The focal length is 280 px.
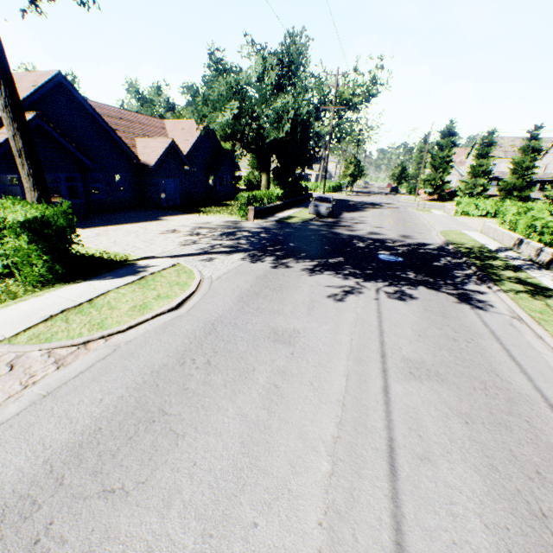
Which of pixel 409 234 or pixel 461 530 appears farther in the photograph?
pixel 409 234

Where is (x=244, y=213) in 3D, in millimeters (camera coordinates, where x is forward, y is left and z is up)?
(19328, 2205, 4379)

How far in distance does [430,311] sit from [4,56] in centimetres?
1294

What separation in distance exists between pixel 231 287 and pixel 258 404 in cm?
465

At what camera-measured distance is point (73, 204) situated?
642 inches

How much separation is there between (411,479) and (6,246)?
34.0 feet

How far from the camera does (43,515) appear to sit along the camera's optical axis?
2.83 meters

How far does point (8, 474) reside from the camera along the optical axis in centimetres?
317

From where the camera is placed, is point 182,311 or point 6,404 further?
point 182,311

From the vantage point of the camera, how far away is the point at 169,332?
19.9 ft

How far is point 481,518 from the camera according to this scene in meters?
3.05

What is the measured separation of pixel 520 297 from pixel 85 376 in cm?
1192

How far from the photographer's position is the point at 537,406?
468 cm

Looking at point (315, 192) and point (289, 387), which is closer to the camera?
point (289, 387)

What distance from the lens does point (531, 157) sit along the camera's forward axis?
4088 centimetres

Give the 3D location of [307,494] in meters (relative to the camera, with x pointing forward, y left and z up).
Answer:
(3.17, -0.35, -2.50)

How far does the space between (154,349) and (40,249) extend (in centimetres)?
450

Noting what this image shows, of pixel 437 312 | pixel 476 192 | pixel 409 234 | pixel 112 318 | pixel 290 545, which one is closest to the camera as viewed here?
pixel 290 545

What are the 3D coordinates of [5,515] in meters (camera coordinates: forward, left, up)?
(2.81, 2.76, -2.43)

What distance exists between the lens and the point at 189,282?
850 cm

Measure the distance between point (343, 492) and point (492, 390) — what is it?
11.8 ft

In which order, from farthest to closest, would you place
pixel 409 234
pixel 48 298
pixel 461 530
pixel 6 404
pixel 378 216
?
pixel 378 216
pixel 409 234
pixel 48 298
pixel 6 404
pixel 461 530

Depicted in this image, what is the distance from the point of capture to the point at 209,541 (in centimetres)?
272
